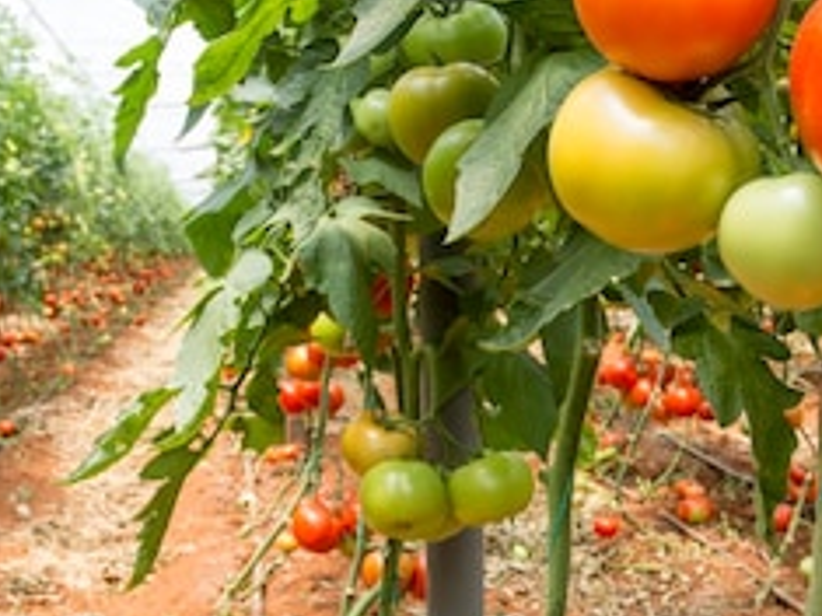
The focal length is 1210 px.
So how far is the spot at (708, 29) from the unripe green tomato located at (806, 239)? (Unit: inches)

3

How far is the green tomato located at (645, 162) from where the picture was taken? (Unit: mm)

393

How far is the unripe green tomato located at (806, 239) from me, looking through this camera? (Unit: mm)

365

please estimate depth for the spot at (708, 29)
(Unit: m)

0.38

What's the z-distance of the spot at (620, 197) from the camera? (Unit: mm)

396

